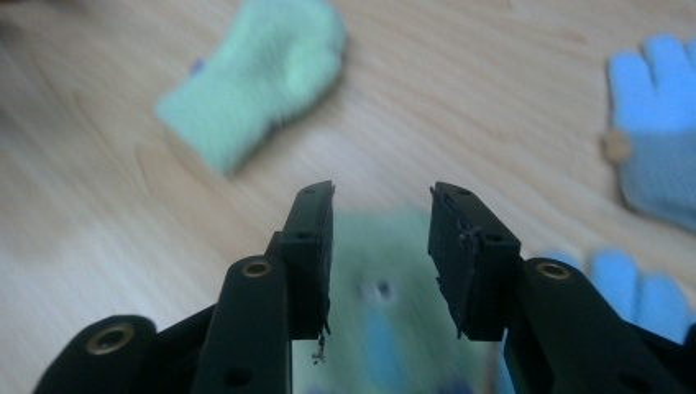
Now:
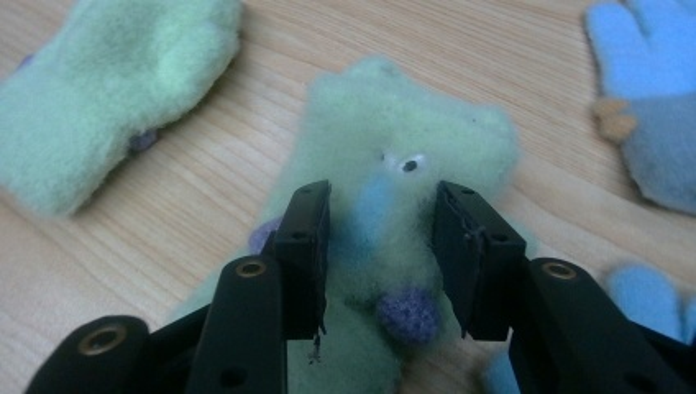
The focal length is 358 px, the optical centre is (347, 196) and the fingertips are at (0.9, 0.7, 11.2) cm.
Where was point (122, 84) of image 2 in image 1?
[267, 87]
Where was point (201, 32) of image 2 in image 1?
[321, 54]
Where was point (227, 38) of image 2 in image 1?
[336, 58]
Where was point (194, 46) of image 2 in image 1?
[314, 63]
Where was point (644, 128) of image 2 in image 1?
[636, 155]
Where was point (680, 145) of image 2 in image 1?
[658, 170]
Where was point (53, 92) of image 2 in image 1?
[223, 89]
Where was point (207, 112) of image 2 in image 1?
[319, 113]
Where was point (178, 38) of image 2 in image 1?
[303, 57]
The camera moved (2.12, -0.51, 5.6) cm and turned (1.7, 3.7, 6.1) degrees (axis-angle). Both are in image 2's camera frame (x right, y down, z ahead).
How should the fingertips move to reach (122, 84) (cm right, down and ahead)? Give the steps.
In image 1: (267, 87)
Lens distortion: small
Corrected for the turn = (267, 87) rotated by (-1.7, -3.7, -6.1) degrees = (232, 107)
Shift in x = 232 - 122 = 110 px
Pixels from centre = 232 - 347 = -115 px
Depth = (focal length * move right - pixels from centre * move ahead) / shift = (358 * 2.12 - (-115) * 5.6) / 110 = (758.96 - (-644)) / 110 = 1402.96 / 110 = 12.8 cm
Right of the camera = (x - centre x) * depth / focal length = (122 - 347) * 12.8 / 358 = -8.0 cm
Down from the camera = (y - centre y) * depth / focal length = (84 - 196) * 12.8 / 358 = -4.0 cm
Offset = (right, down, depth) - fingertips = (-8.0, -4.0, 12.8) - (0.9, 0.7, 11.2) = (-8.9, -4.7, 1.6) cm
Would closing now pinch that exact spot? no
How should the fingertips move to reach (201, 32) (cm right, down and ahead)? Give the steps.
In image 1: (321, 54)
Lens distortion: small
Corrected for the turn = (321, 54) rotated by (-1.7, -3.7, -6.1) degrees = (284, 70)
Shift in x = 284 - 201 = 83 px
Pixels from centre = 284 - 347 = -63 px
Depth = (focal length * move right - pixels from centre * move ahead) / shift = (358 * 2.12 - (-63) * 5.6) / 83 = (758.96 - (-352.8)) / 83 = 1111.76 / 83 = 13.4 cm
Right of the camera = (x - centre x) * depth / focal length = (201 - 347) * 13.4 / 358 = -5.5 cm
Down from the camera = (y - centre y) * depth / focal length = (32 - 196) * 13.4 / 358 = -6.1 cm
Offset = (right, down, depth) - fingertips = (-5.5, -6.1, 13.4) - (0.9, 0.7, 11.2) = (-6.4, -6.8, 2.2) cm
Would closing now pinch that exact spot? no
